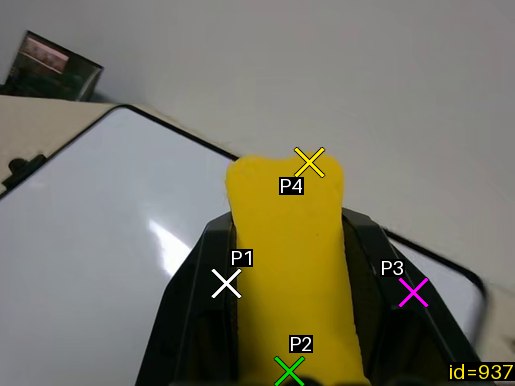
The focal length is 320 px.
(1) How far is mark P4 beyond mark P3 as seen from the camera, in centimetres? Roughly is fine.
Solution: Around 4 cm.
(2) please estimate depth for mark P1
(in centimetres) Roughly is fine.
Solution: Around 7 cm.
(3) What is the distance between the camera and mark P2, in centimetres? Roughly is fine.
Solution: Around 8 cm.
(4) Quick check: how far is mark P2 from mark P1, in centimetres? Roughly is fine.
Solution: Around 3 cm.
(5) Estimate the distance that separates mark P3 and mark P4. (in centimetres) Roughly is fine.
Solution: Around 5 cm.
